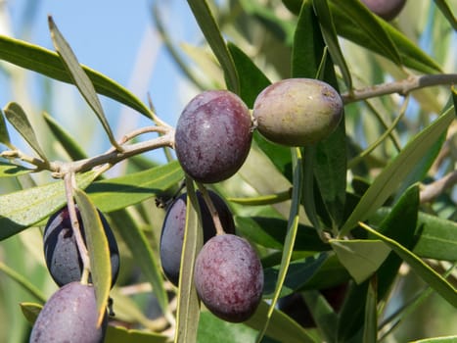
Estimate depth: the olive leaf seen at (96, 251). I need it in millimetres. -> Its depth is about 321 millimetres.
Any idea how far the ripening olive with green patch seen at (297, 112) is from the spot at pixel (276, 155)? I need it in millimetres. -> roughly 88 millimetres
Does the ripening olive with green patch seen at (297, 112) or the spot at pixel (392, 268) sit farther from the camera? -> The farther one is the spot at pixel (392, 268).
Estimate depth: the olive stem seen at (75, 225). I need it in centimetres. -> The olive stem seen at (75, 225) sits about 34 centimetres away.
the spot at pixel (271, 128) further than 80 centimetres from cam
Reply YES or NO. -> NO
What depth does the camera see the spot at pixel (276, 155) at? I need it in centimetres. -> The spot at pixel (276, 155) sits about 41 centimetres away.
